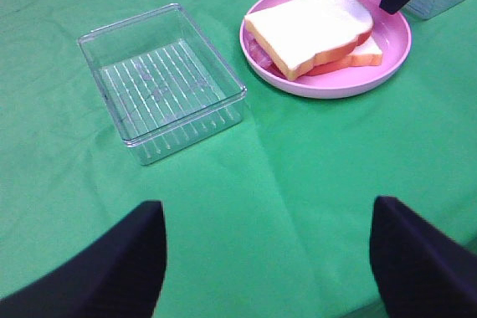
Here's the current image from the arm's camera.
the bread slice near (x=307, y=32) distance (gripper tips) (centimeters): 39.1
